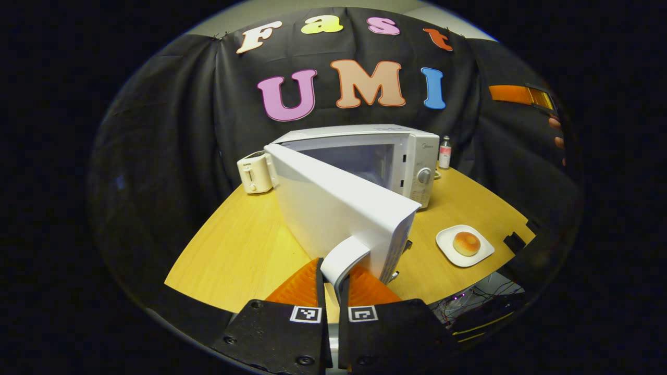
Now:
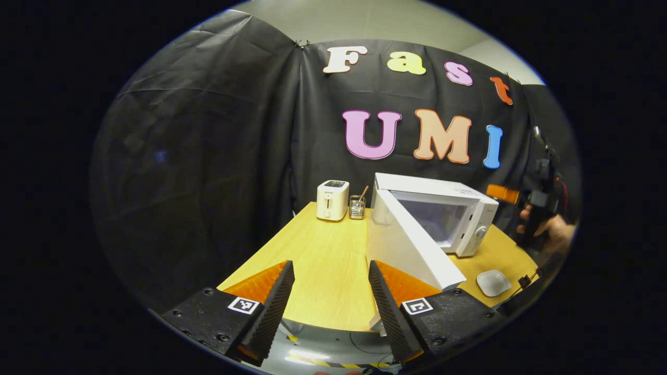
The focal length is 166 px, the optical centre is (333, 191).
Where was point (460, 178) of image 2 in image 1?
[396, 120]
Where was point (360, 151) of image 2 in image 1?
[281, 115]
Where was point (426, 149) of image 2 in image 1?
[350, 97]
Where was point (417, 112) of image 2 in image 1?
[333, 64]
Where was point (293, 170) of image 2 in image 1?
[222, 152]
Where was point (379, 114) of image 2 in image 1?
[293, 75]
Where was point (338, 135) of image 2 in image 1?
[258, 105]
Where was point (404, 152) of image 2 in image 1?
[327, 106]
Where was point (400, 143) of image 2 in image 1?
[321, 97]
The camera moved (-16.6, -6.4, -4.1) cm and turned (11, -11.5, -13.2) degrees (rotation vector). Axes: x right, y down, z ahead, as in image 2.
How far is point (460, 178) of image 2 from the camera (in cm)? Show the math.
Match in image 1: (396, 120)
Lens distortion: too large to triangulate
Depth ≈ 73.0 cm
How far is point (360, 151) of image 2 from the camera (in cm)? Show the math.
Match in image 1: (281, 115)
Lens distortion: too large to triangulate
Depth ≈ 86.0 cm
